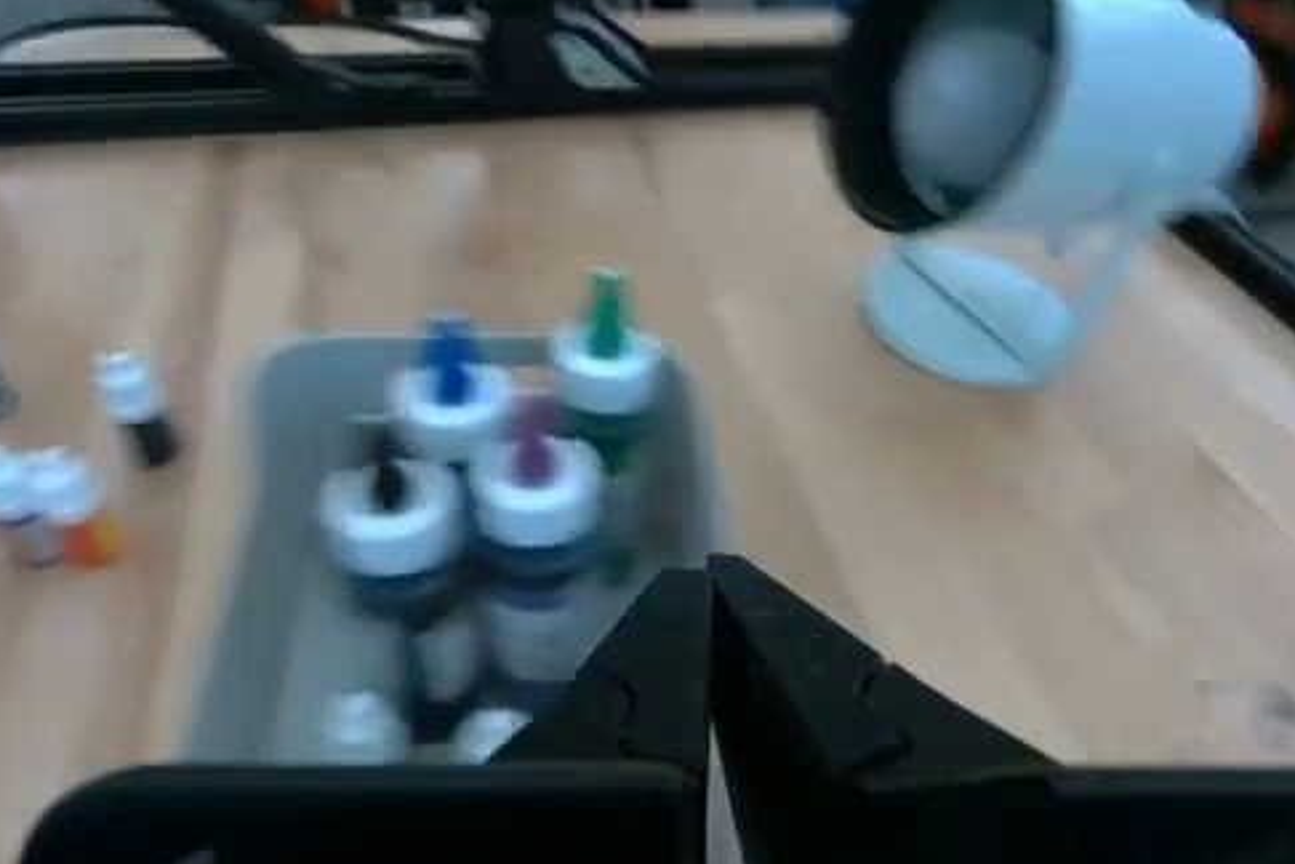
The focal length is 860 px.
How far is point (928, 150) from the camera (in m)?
0.346
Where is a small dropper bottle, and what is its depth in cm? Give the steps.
Position in the image: (134, 404)
Edges: (118, 352), (157, 469)
Span in the image = √((157 - 118)² + (469 - 352)²) = 123 px
Physical span ≈ 4.9 cm
Distance = focal length × physical span / span in the image = 860 × 4.9 / 123 = 34.3 cm
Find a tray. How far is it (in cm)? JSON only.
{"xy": [302, 649], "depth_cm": 28.5}
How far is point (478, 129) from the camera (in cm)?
55.7
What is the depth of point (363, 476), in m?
0.215
